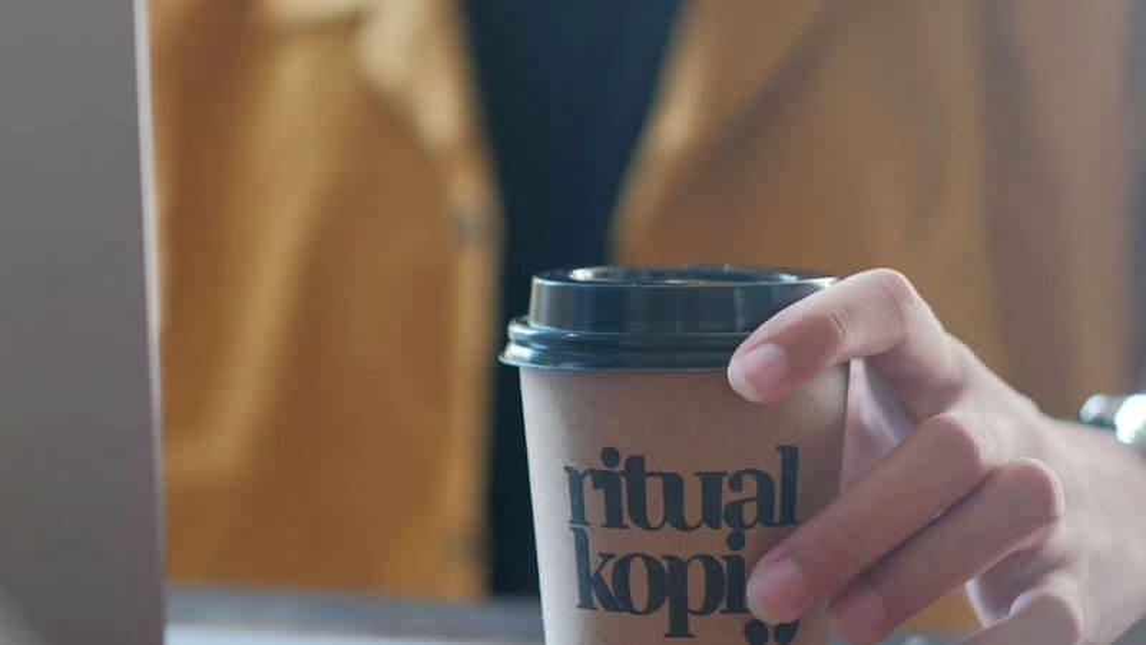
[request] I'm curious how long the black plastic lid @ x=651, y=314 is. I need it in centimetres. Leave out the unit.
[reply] 7.9
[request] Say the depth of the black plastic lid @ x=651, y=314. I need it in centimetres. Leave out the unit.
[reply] 49.3
